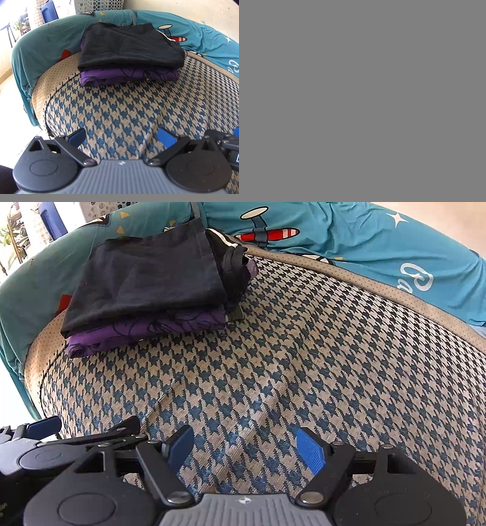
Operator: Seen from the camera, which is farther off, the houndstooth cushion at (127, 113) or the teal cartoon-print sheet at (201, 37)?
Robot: That would be the teal cartoon-print sheet.
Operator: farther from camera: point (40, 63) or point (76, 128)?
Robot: Point (40, 63) is the more distant one.
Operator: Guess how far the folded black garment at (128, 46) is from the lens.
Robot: That's 23.1 centimeters.
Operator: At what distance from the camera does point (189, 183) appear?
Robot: 3.7 centimeters, roughly.
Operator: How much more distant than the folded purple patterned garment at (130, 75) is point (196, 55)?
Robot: By about 16.7 centimeters.
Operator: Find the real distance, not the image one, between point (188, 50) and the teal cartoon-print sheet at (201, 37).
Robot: The distance is about 10.0 centimeters.
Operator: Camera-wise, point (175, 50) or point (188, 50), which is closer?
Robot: Point (175, 50).
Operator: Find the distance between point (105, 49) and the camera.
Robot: Point (105, 49) sits about 21.9 centimeters away.
